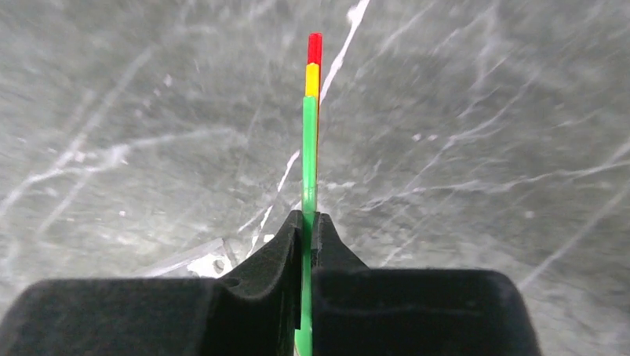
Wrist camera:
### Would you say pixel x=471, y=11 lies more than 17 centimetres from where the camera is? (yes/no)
Yes.

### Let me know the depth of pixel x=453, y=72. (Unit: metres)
That's 0.224 metres.

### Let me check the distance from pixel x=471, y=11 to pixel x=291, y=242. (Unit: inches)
approx 8.1 inches

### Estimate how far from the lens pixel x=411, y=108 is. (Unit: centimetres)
Its depth is about 22.6 centimetres.

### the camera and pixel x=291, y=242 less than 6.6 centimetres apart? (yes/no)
No.

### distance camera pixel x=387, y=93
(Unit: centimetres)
Estimated at 22.7 centimetres.

